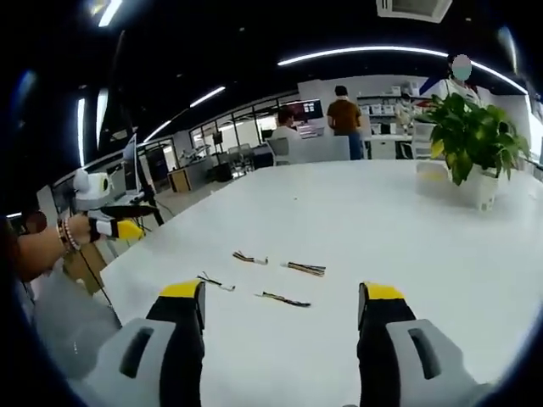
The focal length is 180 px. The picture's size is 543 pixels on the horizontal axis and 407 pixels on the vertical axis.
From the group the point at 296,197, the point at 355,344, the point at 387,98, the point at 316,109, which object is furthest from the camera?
the point at 387,98

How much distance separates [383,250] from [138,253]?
26.04 inches

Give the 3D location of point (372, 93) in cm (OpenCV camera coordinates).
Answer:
(268.0, -320.4, 385.2)

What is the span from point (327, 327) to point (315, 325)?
0.056 feet

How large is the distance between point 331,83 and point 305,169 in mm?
4955

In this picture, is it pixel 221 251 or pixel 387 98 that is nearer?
pixel 221 251

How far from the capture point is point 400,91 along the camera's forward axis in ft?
10.778

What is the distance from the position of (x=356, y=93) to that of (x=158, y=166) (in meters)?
6.607

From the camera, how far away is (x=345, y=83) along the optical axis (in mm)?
4087

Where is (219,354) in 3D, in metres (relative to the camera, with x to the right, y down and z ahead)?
(-0.074, 0.188, 0.161)

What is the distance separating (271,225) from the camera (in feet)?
1.510

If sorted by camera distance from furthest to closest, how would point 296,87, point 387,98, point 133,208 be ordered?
1. point 296,87
2. point 387,98
3. point 133,208

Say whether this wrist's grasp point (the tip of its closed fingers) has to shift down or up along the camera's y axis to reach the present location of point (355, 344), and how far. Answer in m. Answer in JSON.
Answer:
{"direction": "down", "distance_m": 0.104}

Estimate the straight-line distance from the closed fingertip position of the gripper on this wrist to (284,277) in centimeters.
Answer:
16.6

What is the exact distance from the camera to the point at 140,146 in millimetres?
4474

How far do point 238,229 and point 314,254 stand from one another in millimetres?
235

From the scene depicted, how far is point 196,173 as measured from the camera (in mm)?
4785

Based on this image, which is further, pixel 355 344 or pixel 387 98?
pixel 387 98

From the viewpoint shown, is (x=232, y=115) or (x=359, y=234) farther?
(x=232, y=115)

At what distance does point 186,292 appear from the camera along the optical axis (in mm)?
84

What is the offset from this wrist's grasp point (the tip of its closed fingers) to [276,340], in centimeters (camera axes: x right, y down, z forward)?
(-1.3, 11.1, 4.9)

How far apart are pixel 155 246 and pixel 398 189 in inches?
32.10

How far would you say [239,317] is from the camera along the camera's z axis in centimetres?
21.8

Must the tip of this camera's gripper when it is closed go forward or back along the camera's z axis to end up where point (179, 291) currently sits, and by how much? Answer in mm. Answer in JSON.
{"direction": "back", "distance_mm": 44}

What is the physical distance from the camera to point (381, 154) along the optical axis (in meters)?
2.331

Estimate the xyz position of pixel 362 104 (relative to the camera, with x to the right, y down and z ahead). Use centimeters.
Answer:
(239.1, -286.1, 406.4)

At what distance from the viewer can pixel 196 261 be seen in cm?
36.4
